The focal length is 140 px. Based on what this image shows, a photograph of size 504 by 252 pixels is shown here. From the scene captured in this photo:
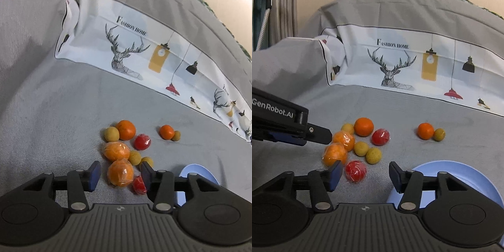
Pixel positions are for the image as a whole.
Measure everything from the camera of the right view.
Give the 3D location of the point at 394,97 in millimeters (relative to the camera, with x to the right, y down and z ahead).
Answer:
(50, -88, 440)

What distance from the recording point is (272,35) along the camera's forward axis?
54.3 centimetres

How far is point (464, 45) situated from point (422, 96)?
11.80 inches

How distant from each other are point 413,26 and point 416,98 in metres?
0.31

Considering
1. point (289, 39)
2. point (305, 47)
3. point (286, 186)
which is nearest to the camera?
point (286, 186)

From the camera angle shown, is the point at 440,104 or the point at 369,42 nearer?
the point at 440,104

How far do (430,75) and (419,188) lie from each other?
1.781 feet

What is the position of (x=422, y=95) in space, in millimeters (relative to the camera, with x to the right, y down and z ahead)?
(152, -104, 471)

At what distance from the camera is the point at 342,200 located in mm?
176

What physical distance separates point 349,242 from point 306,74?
404 millimetres

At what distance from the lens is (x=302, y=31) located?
569 millimetres

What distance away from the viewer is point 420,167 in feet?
0.66

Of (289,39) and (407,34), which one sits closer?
(289,39)

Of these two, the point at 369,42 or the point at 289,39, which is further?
the point at 369,42

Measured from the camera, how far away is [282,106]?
0.292 ft

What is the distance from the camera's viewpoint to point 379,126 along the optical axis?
318 millimetres

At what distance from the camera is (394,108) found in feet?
1.26

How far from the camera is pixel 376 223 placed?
4.7 cm

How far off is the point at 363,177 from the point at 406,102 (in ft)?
0.91

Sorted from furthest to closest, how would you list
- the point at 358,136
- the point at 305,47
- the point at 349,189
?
the point at 305,47 > the point at 358,136 > the point at 349,189

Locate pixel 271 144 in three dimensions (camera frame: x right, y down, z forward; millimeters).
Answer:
(-213, 36, 235)

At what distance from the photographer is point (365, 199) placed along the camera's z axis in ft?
0.60

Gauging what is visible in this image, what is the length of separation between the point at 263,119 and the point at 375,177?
0.18 metres
